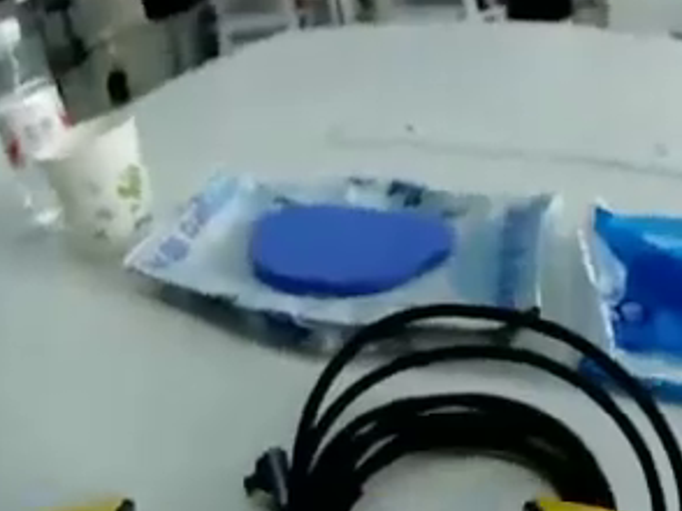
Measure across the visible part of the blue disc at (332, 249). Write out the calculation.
Physical span ≈ 10.0 cm
Edge pixels: (249, 249), (451, 249)
Span in the image = 451 - 249 = 202 px
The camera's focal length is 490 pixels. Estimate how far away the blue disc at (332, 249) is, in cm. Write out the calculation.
Depth = focal length × physical span / span in the image = 490 × 10.0 / 202 = 24.3 cm
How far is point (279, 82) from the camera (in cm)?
57.9
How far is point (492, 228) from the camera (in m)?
0.227
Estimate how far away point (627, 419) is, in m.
0.137
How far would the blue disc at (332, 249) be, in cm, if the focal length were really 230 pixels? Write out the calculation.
Depth = focal length × physical span / span in the image = 230 × 10.0 / 202 = 11.4 cm
